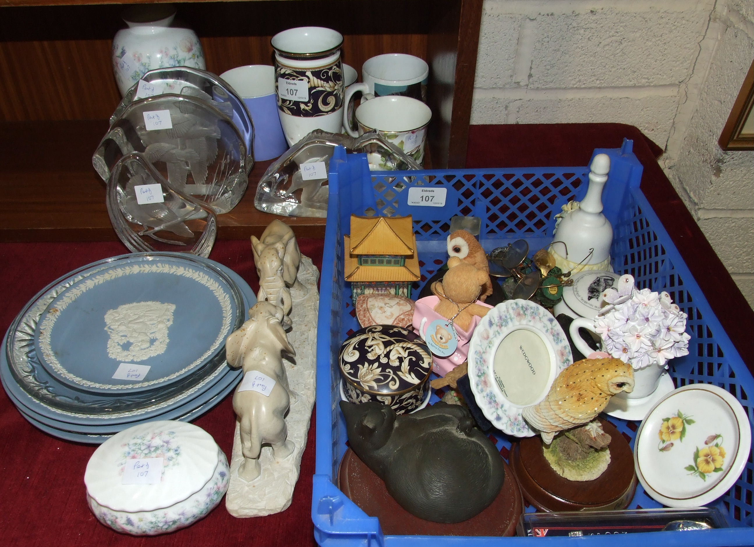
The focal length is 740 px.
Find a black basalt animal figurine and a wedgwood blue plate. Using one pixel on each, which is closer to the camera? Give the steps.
Black basalt animal figurine: at (427, 459), depth ≈ 58.2 cm
Wedgwood blue plate: at (105, 437), depth ≈ 64.6 cm
Depths: 58.2 < 64.6
Closer to the camera: black basalt animal figurine
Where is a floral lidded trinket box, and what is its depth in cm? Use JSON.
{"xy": [156, 477], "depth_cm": 59.6}
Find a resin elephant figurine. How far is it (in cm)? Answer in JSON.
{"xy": [262, 385], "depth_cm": 60.8}
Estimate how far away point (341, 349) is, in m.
0.660
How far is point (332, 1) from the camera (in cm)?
95.2
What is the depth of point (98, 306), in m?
0.757
